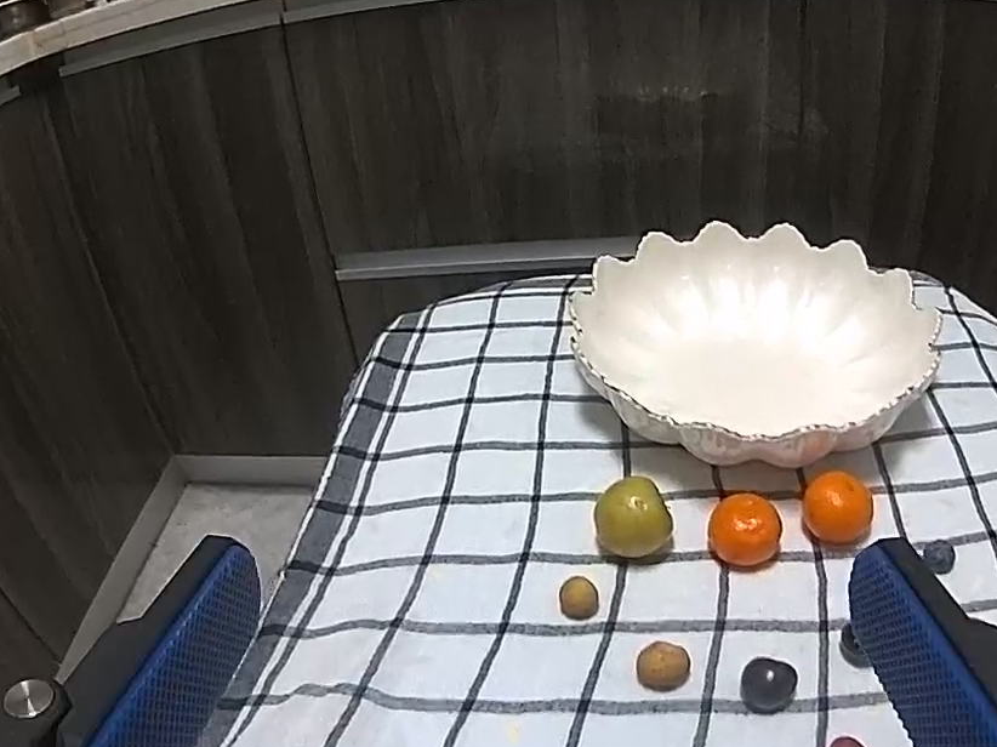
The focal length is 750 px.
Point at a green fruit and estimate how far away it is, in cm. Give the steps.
Location: (633, 519)
Edge pixels: (624, 479), (640, 557)
Size in the image = √((640 − 624)² + (557 − 479)²) = 80 px
Physical size ≈ 4.8 cm
Distance from the camera = focal length × physical size / size in the image = 750 × 4.8 / 80 = 45.0 cm
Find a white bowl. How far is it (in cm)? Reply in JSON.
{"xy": [728, 345], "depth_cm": 61.6}
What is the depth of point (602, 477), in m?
0.503
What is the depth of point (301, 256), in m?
0.933
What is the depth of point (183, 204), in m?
0.892
